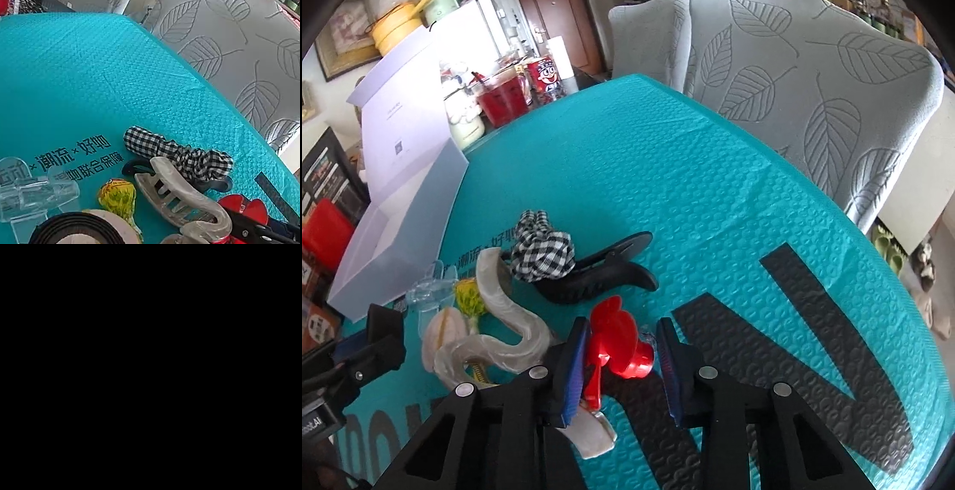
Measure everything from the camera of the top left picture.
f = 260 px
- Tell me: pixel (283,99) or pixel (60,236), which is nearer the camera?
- pixel (60,236)
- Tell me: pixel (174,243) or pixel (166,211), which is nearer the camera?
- pixel (174,243)
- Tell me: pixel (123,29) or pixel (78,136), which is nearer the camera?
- pixel (78,136)
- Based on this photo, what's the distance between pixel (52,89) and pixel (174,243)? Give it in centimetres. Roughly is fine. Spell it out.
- nineteen centimetres
